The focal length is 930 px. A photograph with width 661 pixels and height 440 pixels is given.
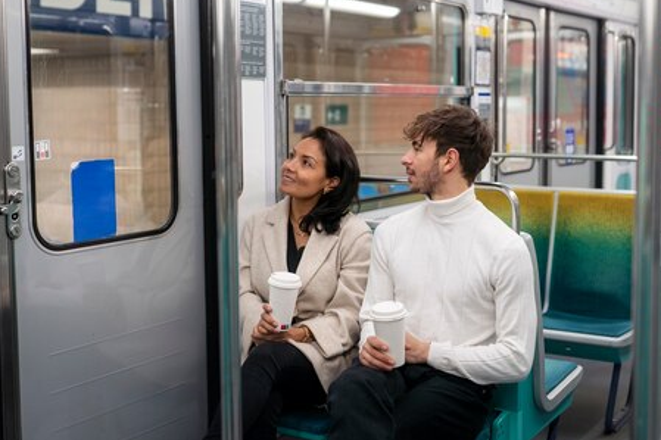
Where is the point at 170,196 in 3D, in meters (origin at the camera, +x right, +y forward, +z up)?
(-0.57, 3.30, 0.08)

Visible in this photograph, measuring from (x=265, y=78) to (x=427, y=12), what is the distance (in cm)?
154

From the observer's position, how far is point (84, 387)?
3030 mm

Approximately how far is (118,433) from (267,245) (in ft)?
2.66

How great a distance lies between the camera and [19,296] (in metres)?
2.79

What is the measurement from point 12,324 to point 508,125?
147 inches

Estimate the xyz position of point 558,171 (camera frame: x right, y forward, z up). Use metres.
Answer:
(1.65, 6.69, 0.35)

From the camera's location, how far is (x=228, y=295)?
1855mm

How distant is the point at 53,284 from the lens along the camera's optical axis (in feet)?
9.49

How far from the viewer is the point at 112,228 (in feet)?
10.2

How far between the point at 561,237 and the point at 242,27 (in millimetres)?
1883

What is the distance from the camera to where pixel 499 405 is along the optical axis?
9.85ft

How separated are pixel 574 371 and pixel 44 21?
2.22 metres

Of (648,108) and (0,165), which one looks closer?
(648,108)

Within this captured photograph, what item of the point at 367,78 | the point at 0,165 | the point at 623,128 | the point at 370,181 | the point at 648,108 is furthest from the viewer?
the point at 623,128

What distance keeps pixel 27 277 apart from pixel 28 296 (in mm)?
58

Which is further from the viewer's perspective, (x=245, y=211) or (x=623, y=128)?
(x=623, y=128)

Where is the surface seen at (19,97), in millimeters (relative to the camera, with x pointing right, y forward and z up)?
(-914, 2752, 360)

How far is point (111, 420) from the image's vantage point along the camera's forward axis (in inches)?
124

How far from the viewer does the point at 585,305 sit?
4363mm

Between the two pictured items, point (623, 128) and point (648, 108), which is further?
point (623, 128)

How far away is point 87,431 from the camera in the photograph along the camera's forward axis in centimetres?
306

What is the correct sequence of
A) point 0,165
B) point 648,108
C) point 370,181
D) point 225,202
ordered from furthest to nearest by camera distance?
point 370,181 → point 0,165 → point 225,202 → point 648,108
